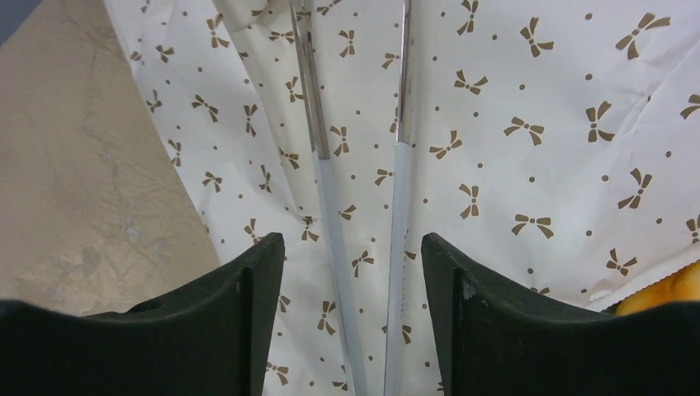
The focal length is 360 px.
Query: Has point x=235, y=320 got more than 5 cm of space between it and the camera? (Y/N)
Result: Y
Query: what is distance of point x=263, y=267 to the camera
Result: 11.6 cm
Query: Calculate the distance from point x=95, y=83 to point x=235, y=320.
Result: 25.8 cm
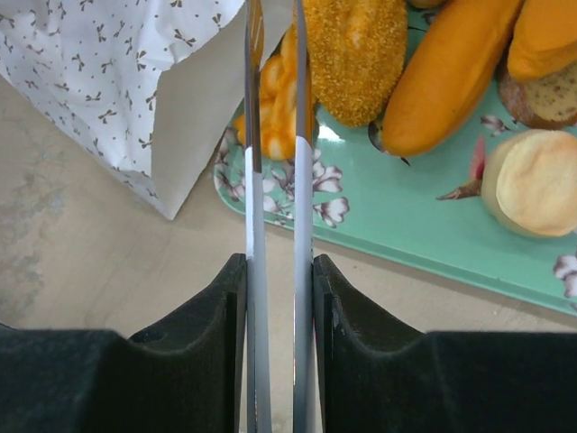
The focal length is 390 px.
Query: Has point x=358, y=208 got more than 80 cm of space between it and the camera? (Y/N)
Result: N
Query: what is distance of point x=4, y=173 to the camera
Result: 46.8 cm
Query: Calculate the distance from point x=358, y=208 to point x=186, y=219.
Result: 17.5 cm
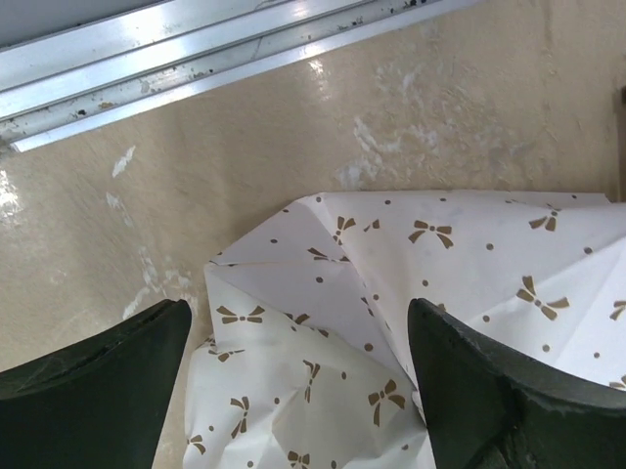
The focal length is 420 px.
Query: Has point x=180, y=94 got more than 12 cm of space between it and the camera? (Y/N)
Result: Y
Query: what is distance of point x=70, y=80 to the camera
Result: 18.2 cm
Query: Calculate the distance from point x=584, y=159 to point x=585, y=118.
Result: 2.2 cm
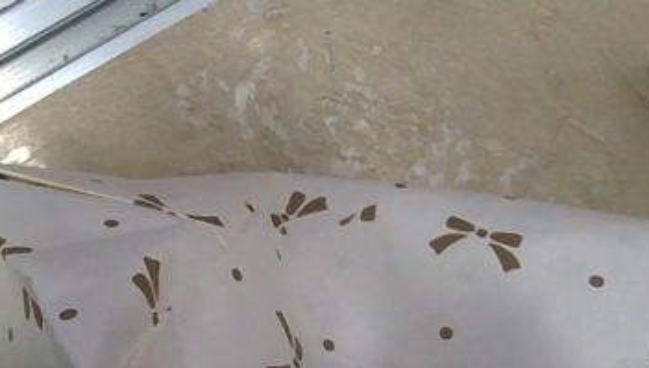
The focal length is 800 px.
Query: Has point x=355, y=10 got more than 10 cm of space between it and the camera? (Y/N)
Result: Y
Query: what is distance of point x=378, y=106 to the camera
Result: 20.3 cm
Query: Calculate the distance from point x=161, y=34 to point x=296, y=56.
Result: 3.3 cm
